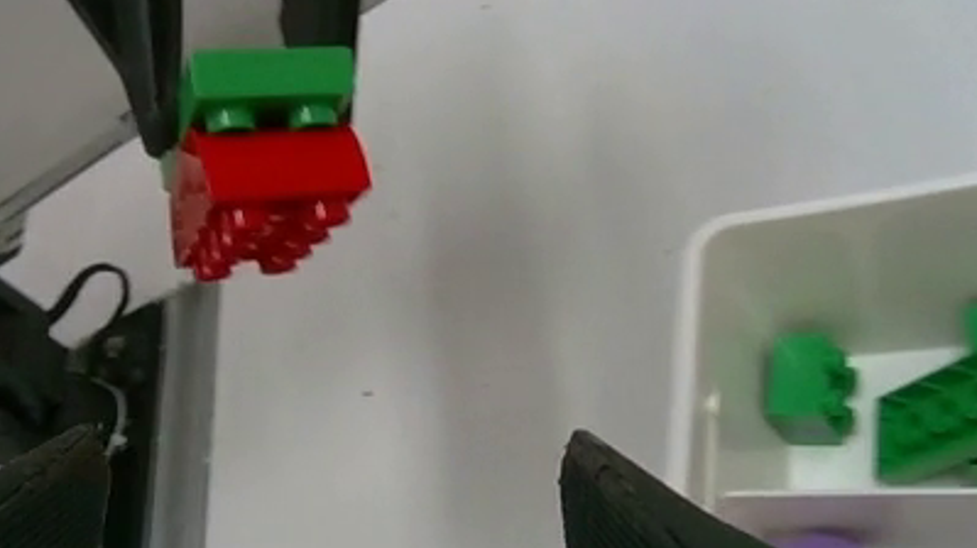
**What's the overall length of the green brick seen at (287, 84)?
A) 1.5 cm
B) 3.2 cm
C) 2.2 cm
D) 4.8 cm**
B)

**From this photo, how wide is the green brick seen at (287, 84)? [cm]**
1.4 cm

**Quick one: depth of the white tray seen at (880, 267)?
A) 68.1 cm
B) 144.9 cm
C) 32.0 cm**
C)

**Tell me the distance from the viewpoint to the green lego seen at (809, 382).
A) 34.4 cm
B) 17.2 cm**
A)

